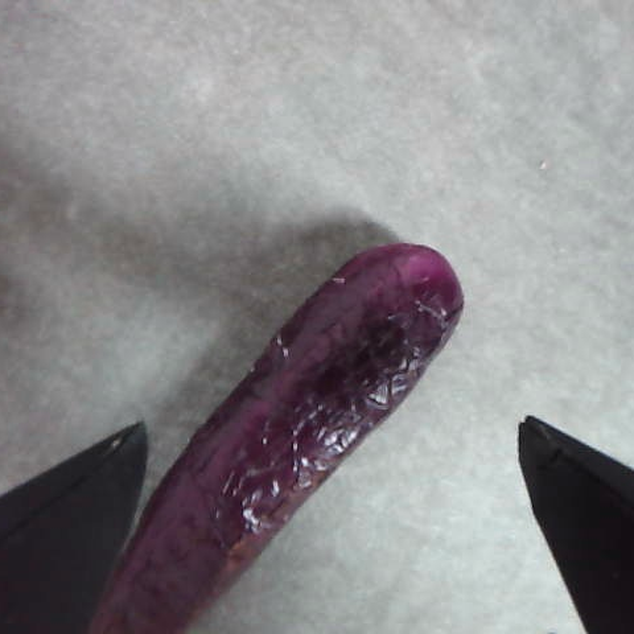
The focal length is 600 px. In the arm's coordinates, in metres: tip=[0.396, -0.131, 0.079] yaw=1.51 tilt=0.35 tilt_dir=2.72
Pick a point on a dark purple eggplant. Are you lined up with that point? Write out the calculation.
Dark purple eggplant: at (358, 344)
Spot straight below the gripper: (319, 411)
Error right in the picture ≈ 0.011 m
Error up in the picture ≈ 0.019 m
Picture right, in the arm's axes = (cos(yaw), sin(yaw)) = (cos(1.51), sin(1.51)) = (0.061, 0.998)
Picture up, in the arm's axes = (-sin(yaw), cos(yaw)) = (-0.998, 0.061)
Move = error right × picture right + error up × picture up = 0.011 × (0.061, 0.998) + 0.019 × (-0.998, 0.061) = (-0.018, 0.012) m
Goal = tip + move = (0.396, -0.131) + (-0.018, 0.012) = (0.378, -0.119) m
Length of the move = √((-0.018)² + 0.012²) = 0.022 m
Lined up (within 0.02 m)? 0.022 ≥ 0.02, so no
